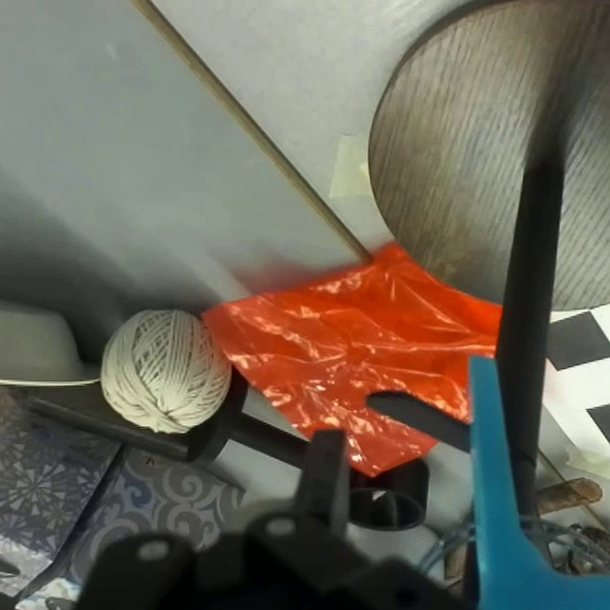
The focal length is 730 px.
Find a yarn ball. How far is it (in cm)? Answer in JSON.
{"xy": [163, 369], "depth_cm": 43.7}
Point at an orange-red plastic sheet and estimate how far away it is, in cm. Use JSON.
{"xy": [349, 336], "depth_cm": 42.7}
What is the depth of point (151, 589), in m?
0.100
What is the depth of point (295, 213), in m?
0.400
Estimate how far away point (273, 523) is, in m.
0.115
